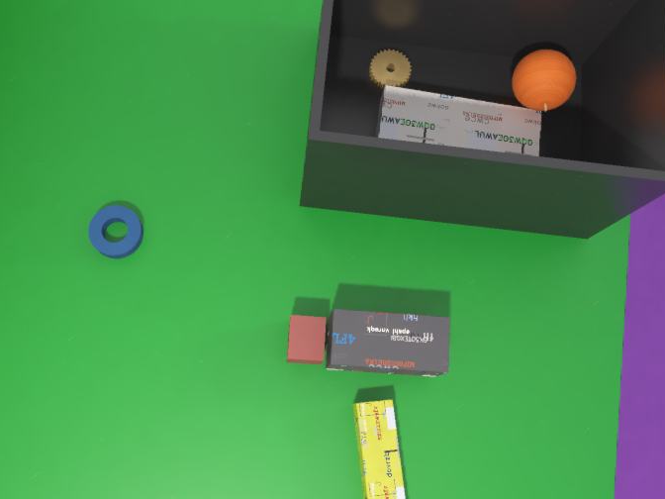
(1) What distance is the gear near 390,62 from the camera at?
[A] 183.4 cm
[B] 25.4 cm
[C] 94.9 cm
[D] 49.1 cm
Solution: C
(2) Distance, the gear near 390,62 to the block near 306,340?
[A] 9.8 cm
[B] 19.8 cm
[C] 39.7 cm
[D] 79.9 cm
Solution: C
(3) Report the point-to-point distance between the spot at 111,412 and the box near 388,343.
[A] 16.7 cm
[B] 33.8 cm
[C] 8.2 cm
[D] 68.6 cm
Solution: B
(4) Which of the spot at 486,302 and the spot at 429,180 is at the greater distance from the camera?
[A] the spot at 429,180
[B] the spot at 486,302
Solution: B
(5) How far off is the block near 306,340 from whoever took this picture?
[A] 129.7 cm
[B] 50.9 cm
[C] 81.2 cm
Solution: C
(6) Now determine: the box near 388,343 or the spot at 541,139, which is farther from the camera?
[A] the spot at 541,139
[B] the box near 388,343
Solution: A
